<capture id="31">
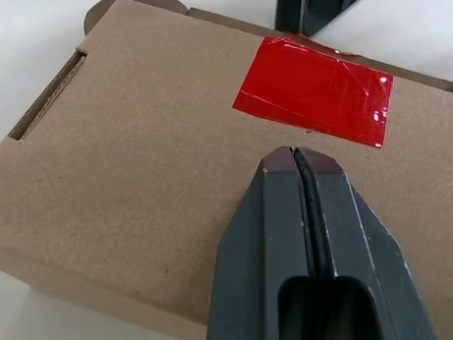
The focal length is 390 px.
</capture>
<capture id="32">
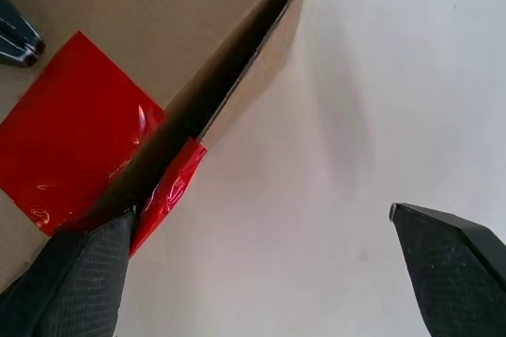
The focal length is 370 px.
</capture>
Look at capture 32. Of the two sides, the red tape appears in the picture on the left.
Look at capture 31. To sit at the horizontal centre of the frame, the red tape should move left.
